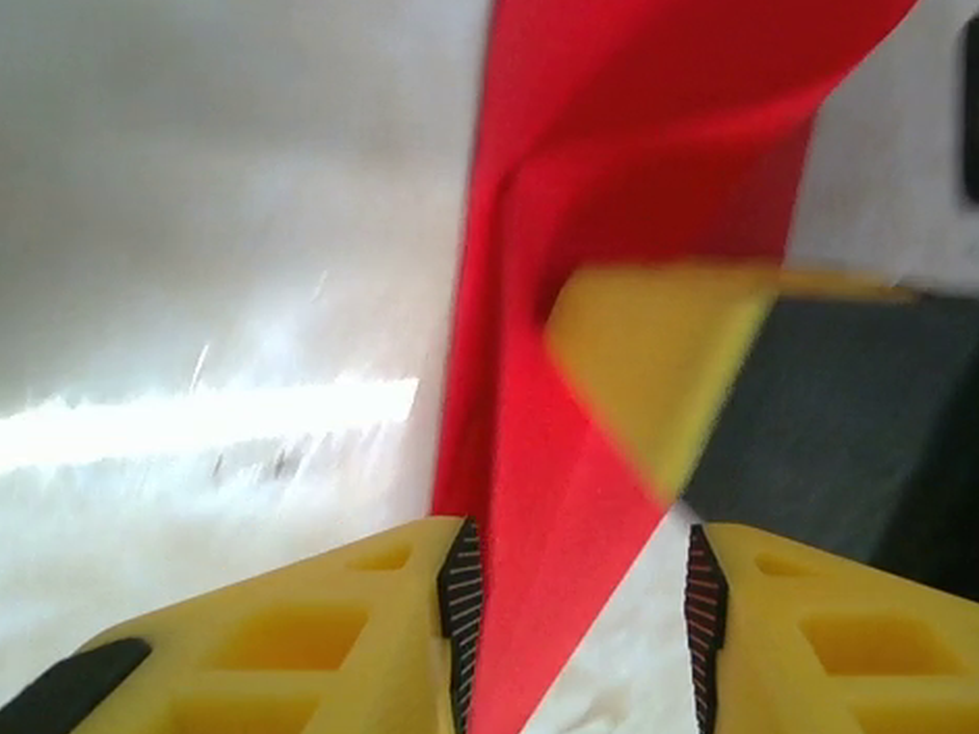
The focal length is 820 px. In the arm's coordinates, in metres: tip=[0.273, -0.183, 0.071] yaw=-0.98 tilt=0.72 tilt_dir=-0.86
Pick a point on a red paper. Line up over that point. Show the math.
Red paper: at (672, 36)
Spot straight below the gripper: (357, 370)
Offset right in the image ≈ 0.068 m
Offset up in the image ≈ 0.049 m
Image right, in the arm's axes = (cos(yaw), sin(yaw)) = (cos(-0.98), sin(-0.98)) = (0.557, -0.830)
Image up, in the arm's axes = (-sin(yaw), cos(yaw)) = (0.830, 0.557)
Move = offset right * image right + offset up * image up = 0.068 * (0.557, -0.830) + 0.049 * (0.830, 0.557) = (0.079, -0.029) m
Goal = tip + move = (0.273, -0.183) + (0.079, -0.029) = (0.352, -0.212) m
Length of the move = sqrt(0.079^2 + (-0.029)^2) = 0.084 m
Already lined up (within 0.02 m)? 0.084 >= 0.02, so no
